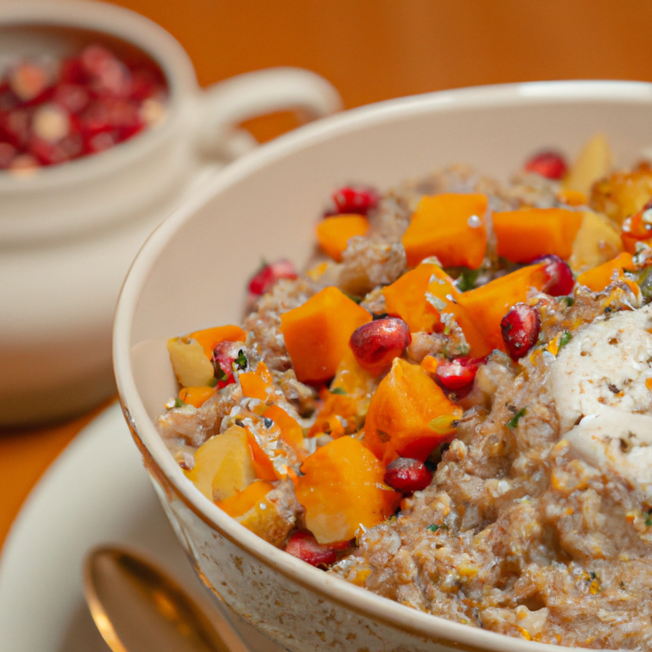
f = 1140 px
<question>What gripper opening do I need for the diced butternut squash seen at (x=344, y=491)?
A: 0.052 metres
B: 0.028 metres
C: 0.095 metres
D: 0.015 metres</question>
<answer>D</answer>
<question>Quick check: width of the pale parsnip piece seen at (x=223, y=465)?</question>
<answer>0.011 metres</answer>
